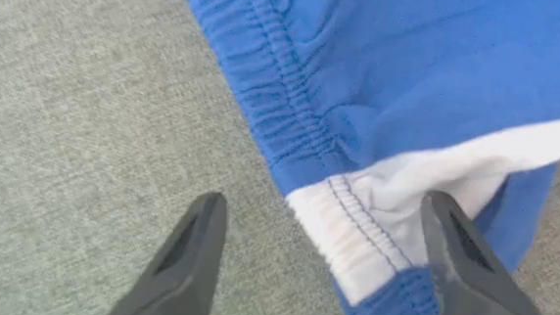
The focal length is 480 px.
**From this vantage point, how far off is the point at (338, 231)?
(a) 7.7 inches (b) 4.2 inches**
b

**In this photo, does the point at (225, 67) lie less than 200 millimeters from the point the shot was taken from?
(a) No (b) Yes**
b

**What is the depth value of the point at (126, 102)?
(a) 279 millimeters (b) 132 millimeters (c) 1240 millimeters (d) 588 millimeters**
b

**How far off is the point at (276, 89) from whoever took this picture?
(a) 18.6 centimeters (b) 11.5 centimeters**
b

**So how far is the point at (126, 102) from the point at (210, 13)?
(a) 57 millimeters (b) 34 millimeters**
b

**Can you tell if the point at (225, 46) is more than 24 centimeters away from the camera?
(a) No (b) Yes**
a

